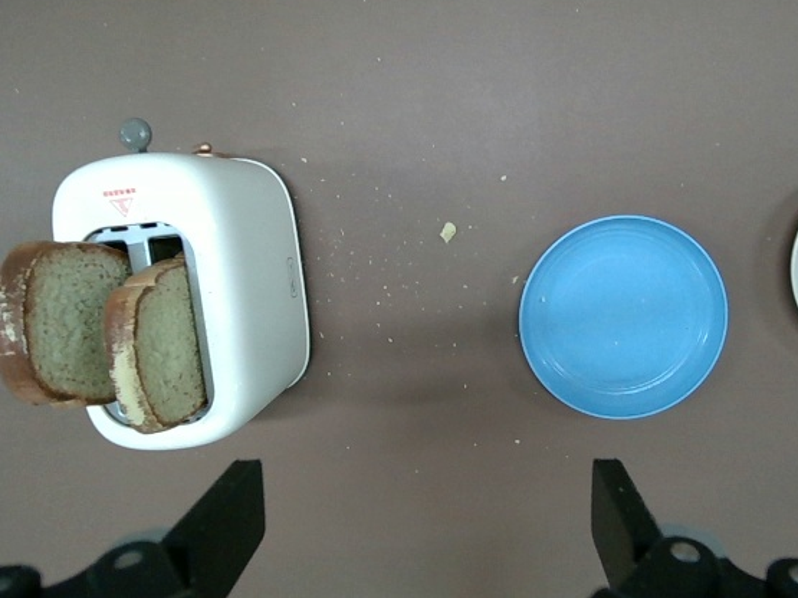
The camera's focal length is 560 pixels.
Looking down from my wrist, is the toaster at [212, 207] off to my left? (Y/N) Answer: Y.
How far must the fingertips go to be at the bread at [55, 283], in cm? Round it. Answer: From the end effector fingertips to the bread at [55, 283] it is 31cm.
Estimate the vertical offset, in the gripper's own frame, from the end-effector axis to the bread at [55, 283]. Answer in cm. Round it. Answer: In the gripper frame, the vertical correction needed to align with the bread at [55, 283] is 3cm up.
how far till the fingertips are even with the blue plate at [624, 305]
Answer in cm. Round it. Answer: Looking down the gripper's axis, the fingertips are behind the blue plate at [624, 305] by 39cm.
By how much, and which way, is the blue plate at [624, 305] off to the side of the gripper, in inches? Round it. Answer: For the fingers to line up with the blue plate at [624, 305], the hand should shift 7in right.
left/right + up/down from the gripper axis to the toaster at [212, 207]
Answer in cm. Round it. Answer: In the end effector's frame, pointing the fingers straight at the toaster at [212, 207] calls for a shift of 17cm left and 8cm up.
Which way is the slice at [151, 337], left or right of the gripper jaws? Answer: Relative to the end effector, the slice at [151, 337] falls on the left.
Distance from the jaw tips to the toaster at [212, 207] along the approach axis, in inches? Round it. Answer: In the pointing direction, the distance still to close between the jaws and the toaster at [212, 207] is 10in.
